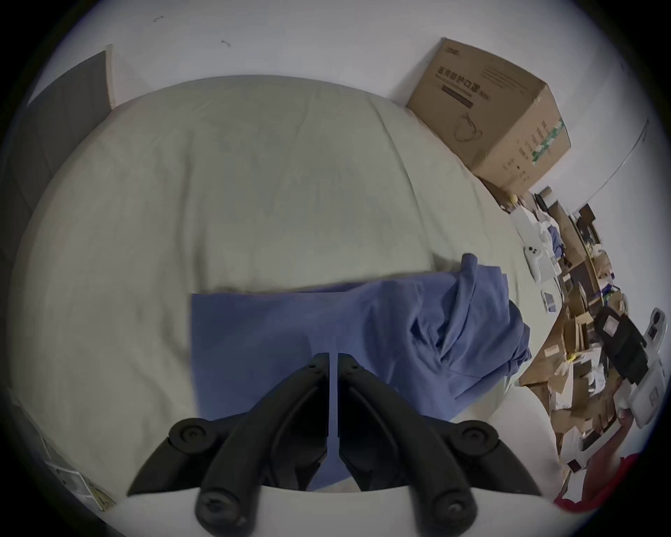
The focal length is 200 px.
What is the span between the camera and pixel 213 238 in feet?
0.593

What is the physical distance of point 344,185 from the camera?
273 millimetres

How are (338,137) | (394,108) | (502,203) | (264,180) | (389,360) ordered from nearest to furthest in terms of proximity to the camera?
(389,360) < (264,180) < (338,137) < (502,203) < (394,108)

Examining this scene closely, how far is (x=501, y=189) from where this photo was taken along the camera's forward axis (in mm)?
650

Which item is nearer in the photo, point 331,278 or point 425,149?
point 331,278

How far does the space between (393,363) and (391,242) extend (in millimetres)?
150

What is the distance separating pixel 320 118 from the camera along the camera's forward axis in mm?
372

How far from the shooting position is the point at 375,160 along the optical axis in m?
0.337

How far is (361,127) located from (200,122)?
14.65 inches

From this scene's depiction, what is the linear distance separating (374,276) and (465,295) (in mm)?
123

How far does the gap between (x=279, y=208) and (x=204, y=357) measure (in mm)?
175

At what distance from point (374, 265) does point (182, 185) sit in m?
0.270

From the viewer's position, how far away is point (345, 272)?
0.209 meters

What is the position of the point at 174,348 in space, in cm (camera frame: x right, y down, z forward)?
(-14.0, 6.8, 12.6)

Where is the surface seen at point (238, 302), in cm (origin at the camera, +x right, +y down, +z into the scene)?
(-8.3, 2.8, 15.5)

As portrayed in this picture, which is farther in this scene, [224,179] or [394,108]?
[394,108]

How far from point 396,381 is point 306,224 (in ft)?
0.616

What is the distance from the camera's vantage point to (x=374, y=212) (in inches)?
10.47

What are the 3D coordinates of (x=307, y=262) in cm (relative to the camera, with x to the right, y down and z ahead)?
(-2.9, -0.7, 20.1)

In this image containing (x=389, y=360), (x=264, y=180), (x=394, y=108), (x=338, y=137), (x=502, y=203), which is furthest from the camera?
(x=394, y=108)

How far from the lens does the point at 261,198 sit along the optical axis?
8.67 inches

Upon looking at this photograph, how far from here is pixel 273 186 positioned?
23.5 cm

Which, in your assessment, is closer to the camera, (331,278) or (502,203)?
(331,278)
